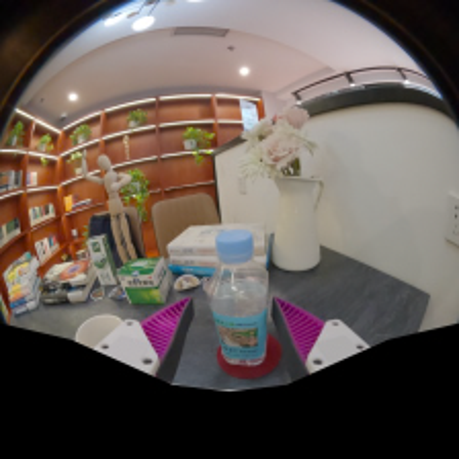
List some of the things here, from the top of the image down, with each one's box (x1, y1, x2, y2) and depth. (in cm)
1. green potted plant: [127, 109, 148, 127], 170.8 cm
2. green potted plant: [182, 127, 215, 164], 201.6 cm
3. wooden mannequin figure: [82, 150, 137, 264], 33.3 cm
4. green potted plant: [121, 168, 150, 221], 194.7 cm
5. white pitcher vase: [273, 176, 324, 270], 36.2 cm
6. brown chair: [152, 193, 221, 258], 97.5 cm
7. book: [168, 223, 266, 256], 43.7 cm
8. green and white box: [86, 234, 119, 285], 35.3 cm
9. green and white box: [117, 256, 172, 305], 29.7 cm
10. red round coaster: [217, 334, 281, 379], 19.5 cm

